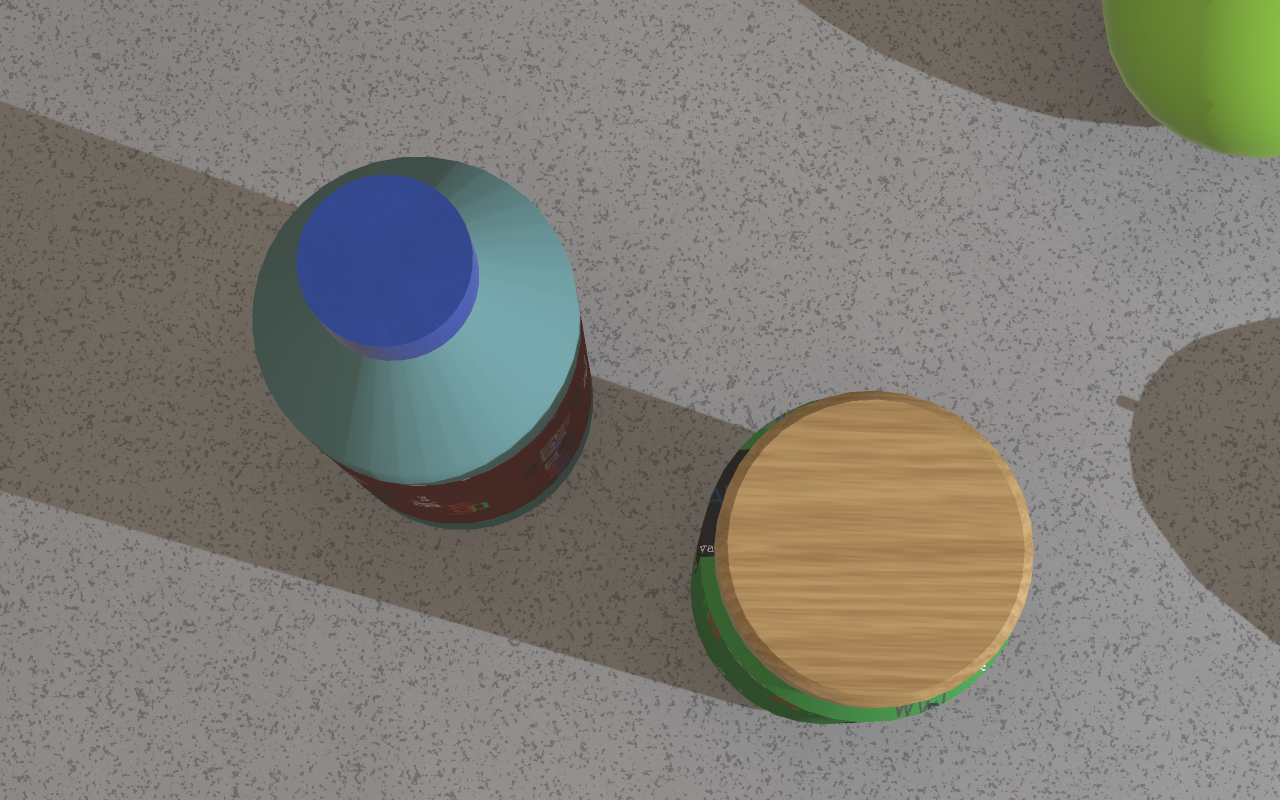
By how much does the camera's distance to the point at [1138, 241] exceed its distance to the jar at [861, 560]? A rough figure will do. Don't use digits. -> one hundred thirty millimetres
What depth does the camera see the bottle at [428, 340] at? A rough figure will do. Don't use digits. -> three hundred forty-five millimetres
what is distance of the point at [28, 207] to the camera
A rough figure will do. Don't use digits. -> four hundred ninety-seven millimetres
